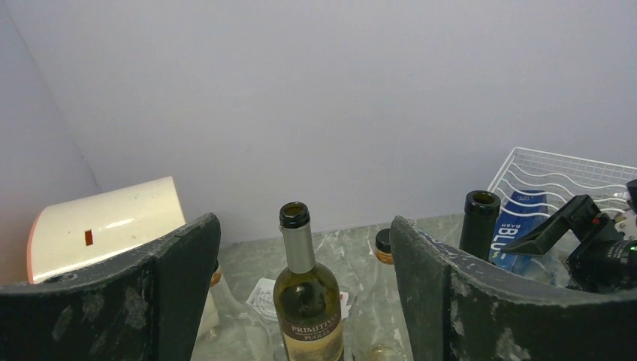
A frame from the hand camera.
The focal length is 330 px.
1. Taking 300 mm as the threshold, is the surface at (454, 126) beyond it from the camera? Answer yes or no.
Yes.
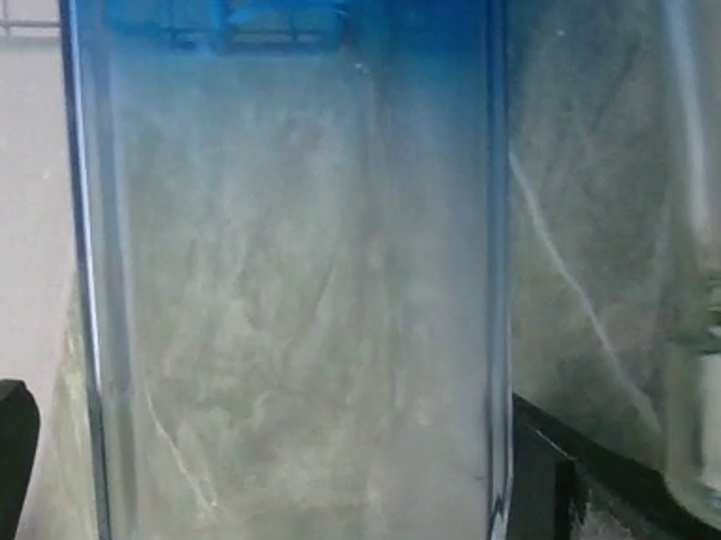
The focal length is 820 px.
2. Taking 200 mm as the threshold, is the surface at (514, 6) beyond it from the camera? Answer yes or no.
No.
